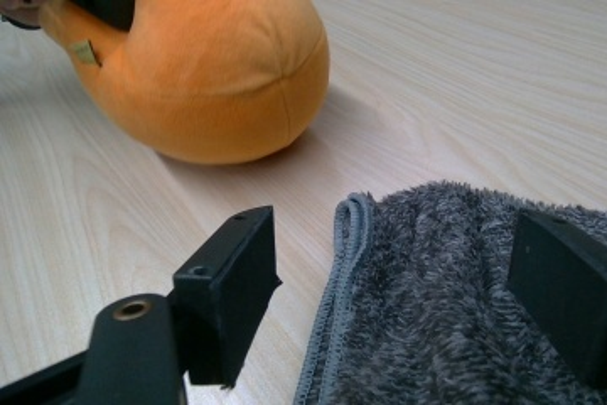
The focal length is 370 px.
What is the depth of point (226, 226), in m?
0.085
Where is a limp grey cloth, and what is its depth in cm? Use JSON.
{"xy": [425, 338], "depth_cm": 12.4}
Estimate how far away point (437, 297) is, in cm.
12.5
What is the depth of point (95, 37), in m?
0.176
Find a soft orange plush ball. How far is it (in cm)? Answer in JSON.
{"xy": [206, 80], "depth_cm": 16.5}
